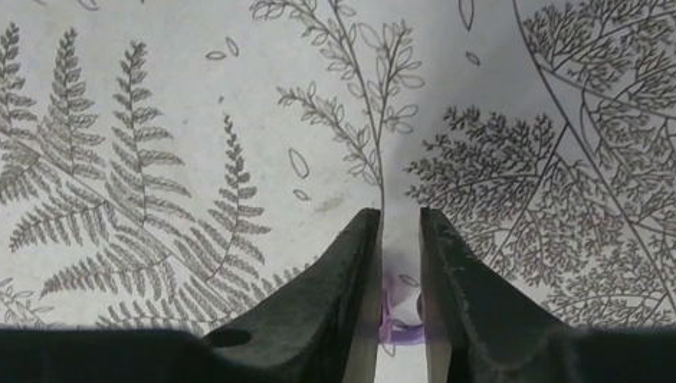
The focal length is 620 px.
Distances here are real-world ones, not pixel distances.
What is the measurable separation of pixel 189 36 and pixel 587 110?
3.85 inches

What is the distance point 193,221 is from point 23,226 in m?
0.061

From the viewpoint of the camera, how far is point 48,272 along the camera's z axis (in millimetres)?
213

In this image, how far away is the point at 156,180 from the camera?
7.14 inches

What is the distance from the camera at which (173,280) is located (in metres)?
0.197

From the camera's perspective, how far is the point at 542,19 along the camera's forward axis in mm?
128

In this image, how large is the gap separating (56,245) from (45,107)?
0.156 ft

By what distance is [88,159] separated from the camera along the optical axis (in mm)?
185

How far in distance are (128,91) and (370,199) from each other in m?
0.070

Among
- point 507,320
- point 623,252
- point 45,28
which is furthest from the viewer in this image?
point 45,28

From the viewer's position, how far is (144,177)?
0.182 m

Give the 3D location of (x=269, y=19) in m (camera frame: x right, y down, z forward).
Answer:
(-0.016, -0.041, 0.148)

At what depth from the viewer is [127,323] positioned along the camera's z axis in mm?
213

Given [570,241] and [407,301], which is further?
[407,301]

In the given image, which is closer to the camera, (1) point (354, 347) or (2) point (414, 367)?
(1) point (354, 347)

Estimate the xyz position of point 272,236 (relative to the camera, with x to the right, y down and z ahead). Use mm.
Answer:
(-18, 12, 178)

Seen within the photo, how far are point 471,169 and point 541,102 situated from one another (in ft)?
0.079

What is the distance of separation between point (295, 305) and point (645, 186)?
0.306 ft

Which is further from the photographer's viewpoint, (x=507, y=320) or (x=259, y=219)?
(x=259, y=219)

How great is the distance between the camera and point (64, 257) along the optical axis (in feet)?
0.679

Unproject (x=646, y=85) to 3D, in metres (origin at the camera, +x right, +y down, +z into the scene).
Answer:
(0.067, -0.023, 0.128)

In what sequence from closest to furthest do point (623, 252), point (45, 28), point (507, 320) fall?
point (507, 320) < point (623, 252) < point (45, 28)

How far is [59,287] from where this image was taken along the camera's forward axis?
21.4cm
